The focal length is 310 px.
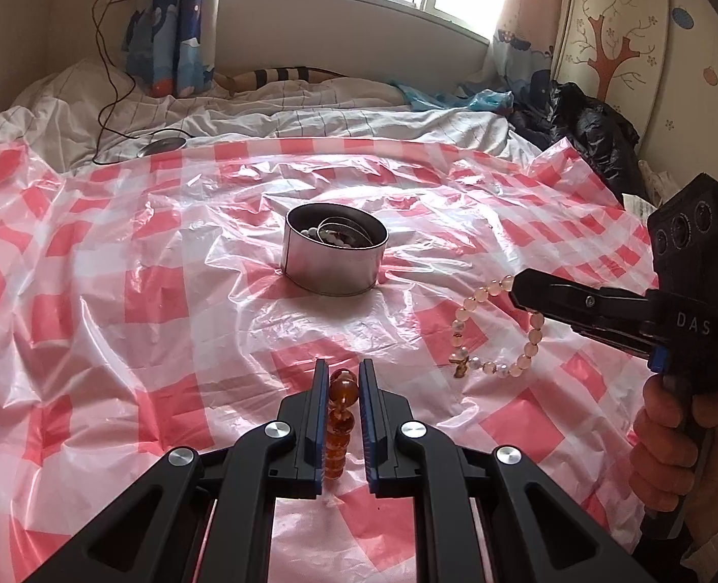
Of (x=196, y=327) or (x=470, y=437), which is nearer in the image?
(x=470, y=437)

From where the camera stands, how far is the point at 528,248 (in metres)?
0.388

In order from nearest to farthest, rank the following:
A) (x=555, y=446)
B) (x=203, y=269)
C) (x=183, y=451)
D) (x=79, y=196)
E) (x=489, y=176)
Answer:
(x=183, y=451)
(x=555, y=446)
(x=203, y=269)
(x=79, y=196)
(x=489, y=176)

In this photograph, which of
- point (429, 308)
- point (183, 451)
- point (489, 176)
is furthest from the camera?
point (489, 176)

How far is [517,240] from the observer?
39.5cm

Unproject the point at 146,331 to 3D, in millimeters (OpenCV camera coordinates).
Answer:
(-163, 31, 201)

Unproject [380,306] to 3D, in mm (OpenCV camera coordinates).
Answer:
(19, 13, 273)

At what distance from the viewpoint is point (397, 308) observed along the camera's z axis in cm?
27.3

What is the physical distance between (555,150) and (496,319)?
0.719m

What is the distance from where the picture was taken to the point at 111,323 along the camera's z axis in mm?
183

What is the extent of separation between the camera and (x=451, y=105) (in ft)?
3.520

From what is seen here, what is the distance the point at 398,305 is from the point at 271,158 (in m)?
0.324

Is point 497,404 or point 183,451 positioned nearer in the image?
point 183,451

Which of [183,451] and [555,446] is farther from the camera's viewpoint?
[555,446]

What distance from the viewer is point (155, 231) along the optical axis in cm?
26.6

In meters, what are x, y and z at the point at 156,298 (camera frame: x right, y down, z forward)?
(-0.164, 0.006, 0.218)

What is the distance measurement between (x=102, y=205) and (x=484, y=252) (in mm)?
495

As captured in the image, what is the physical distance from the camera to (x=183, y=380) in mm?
185

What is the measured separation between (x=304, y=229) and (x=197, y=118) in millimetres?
522

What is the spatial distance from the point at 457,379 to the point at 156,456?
0.219 m

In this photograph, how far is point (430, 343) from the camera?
0.247m

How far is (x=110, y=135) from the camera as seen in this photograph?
1.517ft

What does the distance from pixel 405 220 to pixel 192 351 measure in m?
0.302
